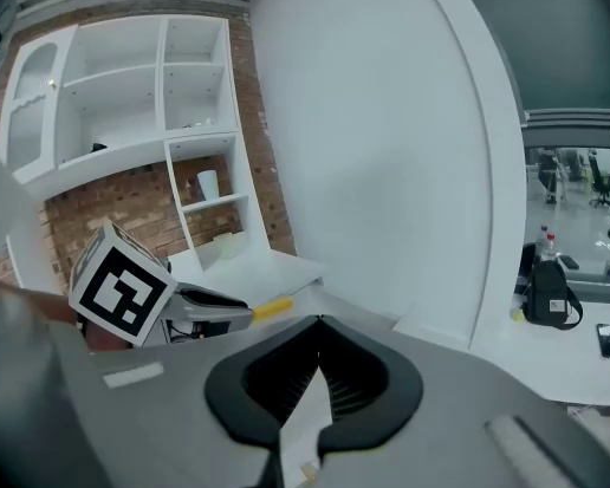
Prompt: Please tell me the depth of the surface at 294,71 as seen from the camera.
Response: The depth is 0.683 meters.

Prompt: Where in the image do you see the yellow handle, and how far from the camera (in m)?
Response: 272,307, 0.260 meters

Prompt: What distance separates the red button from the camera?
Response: This photo doesn't show any red button.

